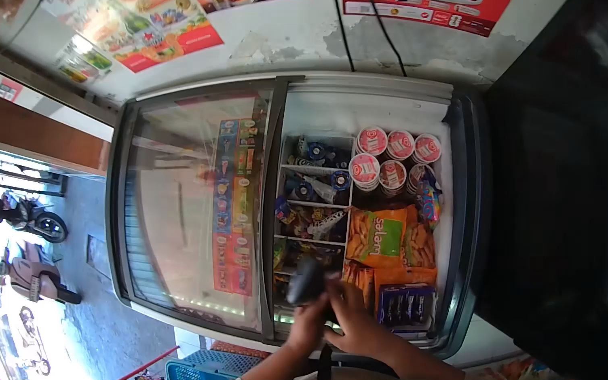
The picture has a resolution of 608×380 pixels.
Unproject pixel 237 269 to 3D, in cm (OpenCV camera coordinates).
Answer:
(-14.7, 17.2, 51.4)

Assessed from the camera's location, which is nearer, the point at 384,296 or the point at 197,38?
the point at 197,38

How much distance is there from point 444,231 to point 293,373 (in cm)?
45.3

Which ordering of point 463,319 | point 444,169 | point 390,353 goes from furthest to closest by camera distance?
point 444,169 > point 463,319 > point 390,353

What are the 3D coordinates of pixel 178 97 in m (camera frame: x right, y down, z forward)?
(-0.398, -0.298, 0.681)

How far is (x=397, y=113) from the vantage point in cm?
56.2

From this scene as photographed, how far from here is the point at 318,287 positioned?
0.387 meters

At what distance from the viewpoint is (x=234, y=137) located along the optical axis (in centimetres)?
52.7

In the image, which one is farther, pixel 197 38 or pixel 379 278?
pixel 379 278

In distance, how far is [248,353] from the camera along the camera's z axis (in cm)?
78.6

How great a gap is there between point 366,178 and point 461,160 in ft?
0.761

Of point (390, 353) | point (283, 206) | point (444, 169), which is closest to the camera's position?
point (390, 353)

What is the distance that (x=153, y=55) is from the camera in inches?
17.94

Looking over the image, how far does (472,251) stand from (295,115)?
547mm

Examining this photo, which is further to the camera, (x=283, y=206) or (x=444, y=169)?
(x=283, y=206)

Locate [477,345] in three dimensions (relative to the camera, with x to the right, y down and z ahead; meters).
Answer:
(0.969, 0.855, 0.925)

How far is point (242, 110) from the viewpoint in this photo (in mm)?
873

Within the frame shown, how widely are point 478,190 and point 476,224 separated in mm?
74

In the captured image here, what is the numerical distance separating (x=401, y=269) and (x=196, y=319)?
21.61 inches

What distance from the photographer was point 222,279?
20.46 inches

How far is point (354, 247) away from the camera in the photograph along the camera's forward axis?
607 mm

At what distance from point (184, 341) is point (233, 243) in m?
1.367

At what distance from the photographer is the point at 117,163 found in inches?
23.34
